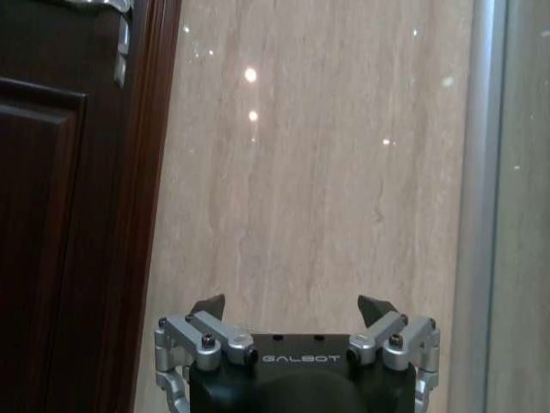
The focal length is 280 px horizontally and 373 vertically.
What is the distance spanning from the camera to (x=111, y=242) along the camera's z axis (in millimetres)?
421

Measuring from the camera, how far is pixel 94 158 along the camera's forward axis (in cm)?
53.5

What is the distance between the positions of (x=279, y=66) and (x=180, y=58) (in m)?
0.17

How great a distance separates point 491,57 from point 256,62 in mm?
419

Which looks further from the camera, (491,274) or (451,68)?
(451,68)

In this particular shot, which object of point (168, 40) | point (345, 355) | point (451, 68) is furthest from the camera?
point (451, 68)

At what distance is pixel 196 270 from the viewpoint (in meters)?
0.44

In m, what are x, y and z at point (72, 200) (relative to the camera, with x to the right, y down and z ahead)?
(-0.397, -0.017, 0.529)

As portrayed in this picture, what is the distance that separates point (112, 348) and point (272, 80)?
402mm

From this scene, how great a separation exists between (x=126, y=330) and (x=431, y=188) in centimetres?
53.6

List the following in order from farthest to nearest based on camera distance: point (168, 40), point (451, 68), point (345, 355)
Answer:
point (451, 68), point (168, 40), point (345, 355)

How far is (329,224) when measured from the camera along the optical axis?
472 mm

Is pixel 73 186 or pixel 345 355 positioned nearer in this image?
pixel 345 355

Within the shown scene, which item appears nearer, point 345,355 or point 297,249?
point 345,355

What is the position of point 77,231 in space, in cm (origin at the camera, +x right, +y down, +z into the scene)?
(-38.6, 2.7, 52.8)

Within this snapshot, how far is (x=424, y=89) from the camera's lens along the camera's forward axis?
0.50 m

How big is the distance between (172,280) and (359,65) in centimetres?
42.2

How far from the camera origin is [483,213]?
1.525 ft

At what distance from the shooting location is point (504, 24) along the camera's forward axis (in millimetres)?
487

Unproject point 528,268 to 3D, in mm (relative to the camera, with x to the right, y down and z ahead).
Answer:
(449, 76, 493)

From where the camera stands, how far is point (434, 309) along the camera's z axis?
484 mm

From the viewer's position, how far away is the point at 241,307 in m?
0.45

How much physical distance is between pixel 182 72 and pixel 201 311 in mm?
387
